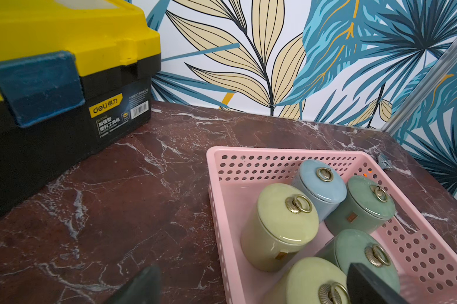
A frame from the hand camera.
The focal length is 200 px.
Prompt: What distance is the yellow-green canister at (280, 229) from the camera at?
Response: About 8.6 inches

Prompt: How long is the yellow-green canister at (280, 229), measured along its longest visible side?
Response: About 4.4 inches

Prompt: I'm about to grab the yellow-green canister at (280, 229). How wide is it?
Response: About 2.7 inches

